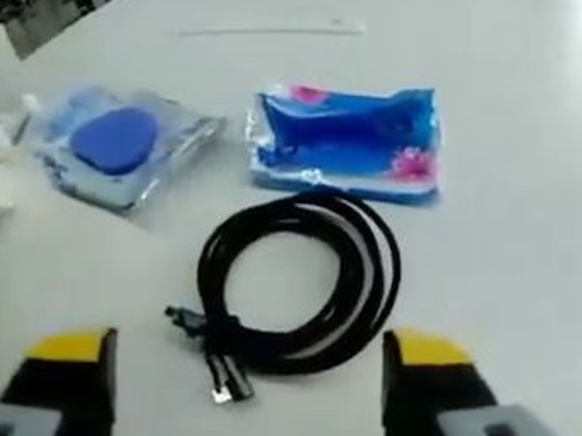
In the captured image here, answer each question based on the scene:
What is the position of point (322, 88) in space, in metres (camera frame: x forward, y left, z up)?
(0.320, -0.032, 0.120)

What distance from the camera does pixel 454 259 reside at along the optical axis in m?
0.19

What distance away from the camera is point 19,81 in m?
0.51

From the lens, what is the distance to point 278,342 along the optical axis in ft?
0.54

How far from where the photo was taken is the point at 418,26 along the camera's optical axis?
0.39m

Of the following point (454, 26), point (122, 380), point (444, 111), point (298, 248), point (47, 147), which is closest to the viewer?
point (122, 380)

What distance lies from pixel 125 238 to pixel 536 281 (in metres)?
0.27

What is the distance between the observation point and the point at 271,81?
33.9cm

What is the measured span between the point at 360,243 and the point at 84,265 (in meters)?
0.18

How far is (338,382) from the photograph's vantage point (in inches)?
6.35

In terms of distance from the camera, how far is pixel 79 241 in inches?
9.21

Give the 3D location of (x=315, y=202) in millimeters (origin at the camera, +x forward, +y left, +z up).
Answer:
(223, -15, 9)

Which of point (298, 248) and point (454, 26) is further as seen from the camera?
point (454, 26)

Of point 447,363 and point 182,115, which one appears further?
point 182,115

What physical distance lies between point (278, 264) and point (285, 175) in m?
0.07

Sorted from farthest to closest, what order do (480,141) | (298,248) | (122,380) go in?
(480,141)
(298,248)
(122,380)

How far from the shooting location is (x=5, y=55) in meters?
1.44

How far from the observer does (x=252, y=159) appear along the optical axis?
0.25m

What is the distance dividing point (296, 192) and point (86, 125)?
23.4cm

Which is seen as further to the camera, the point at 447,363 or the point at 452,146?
the point at 452,146

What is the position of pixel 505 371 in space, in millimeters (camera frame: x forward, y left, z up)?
(148, -111, -81)

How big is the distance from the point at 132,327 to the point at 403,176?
0.19m

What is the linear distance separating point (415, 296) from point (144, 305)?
0.15 meters
